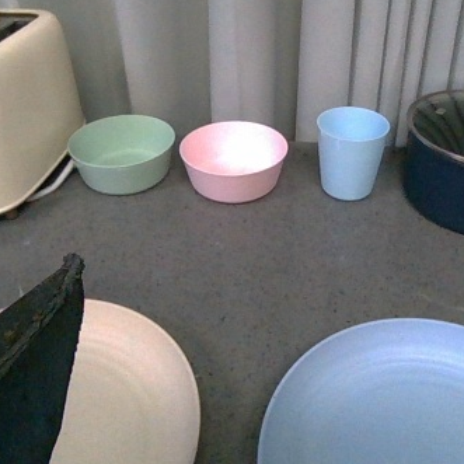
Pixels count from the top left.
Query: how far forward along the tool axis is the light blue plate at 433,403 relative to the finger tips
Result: 17.2 cm in the pointing direction.
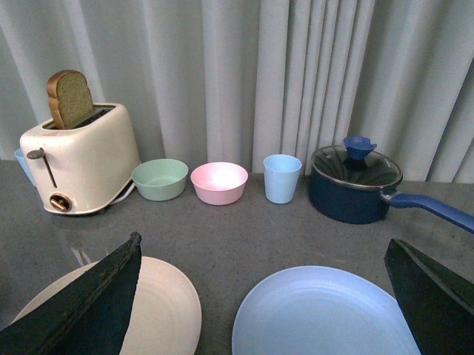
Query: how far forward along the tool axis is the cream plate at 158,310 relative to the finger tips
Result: 16.8 cm in the pointing direction.
